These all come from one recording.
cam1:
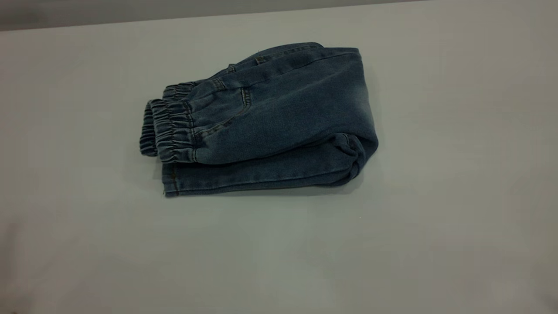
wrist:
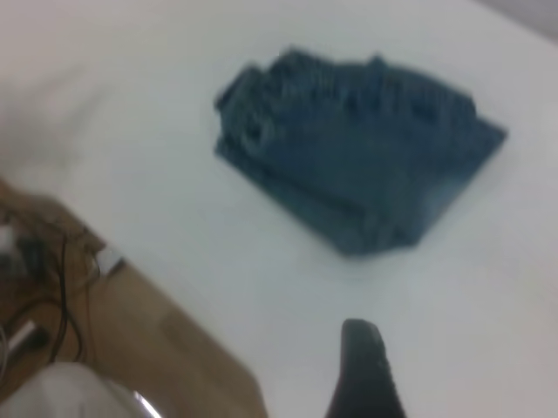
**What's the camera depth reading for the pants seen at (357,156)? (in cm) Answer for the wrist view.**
58.6 cm

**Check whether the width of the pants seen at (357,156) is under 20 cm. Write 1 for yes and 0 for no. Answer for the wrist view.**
0

